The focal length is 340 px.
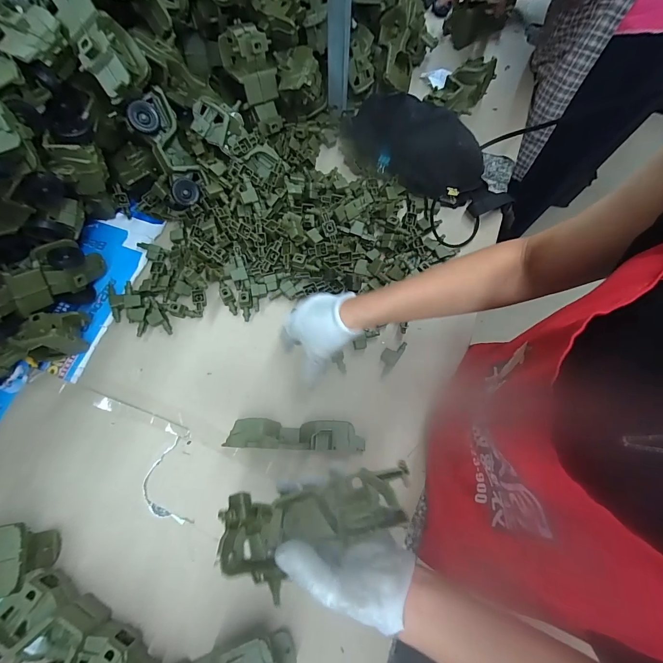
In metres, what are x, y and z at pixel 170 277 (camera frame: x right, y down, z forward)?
(-0.269, -0.090, 0.575)

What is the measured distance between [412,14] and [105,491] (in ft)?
3.190

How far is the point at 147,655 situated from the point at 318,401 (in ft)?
1.210

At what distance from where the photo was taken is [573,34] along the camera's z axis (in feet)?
2.075

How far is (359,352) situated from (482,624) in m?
0.341

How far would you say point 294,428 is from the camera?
1.692 feet

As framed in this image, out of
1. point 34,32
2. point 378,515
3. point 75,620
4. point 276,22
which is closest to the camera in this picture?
point 378,515

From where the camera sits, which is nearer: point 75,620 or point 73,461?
point 75,620

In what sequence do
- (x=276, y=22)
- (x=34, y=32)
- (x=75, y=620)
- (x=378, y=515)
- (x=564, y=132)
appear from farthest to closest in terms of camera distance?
1. (x=564, y=132)
2. (x=276, y=22)
3. (x=34, y=32)
4. (x=75, y=620)
5. (x=378, y=515)

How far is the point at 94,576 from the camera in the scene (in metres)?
0.452

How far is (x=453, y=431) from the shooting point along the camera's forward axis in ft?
1.352

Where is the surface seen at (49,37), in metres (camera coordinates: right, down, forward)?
(-0.368, -0.385, 0.451)

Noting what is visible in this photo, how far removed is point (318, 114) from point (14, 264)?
0.588m

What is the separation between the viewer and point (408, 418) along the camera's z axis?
20.51 inches

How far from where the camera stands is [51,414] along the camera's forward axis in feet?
1.668

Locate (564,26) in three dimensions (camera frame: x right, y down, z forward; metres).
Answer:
(0.437, -0.571, 0.645)

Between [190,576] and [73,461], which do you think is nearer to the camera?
[190,576]

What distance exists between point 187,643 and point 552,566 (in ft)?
1.473

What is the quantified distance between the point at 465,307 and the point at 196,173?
48.8cm

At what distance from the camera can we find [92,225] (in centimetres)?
61.2

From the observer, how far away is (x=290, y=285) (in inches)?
22.80

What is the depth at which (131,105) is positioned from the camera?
1.652 ft

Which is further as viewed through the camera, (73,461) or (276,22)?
(276,22)
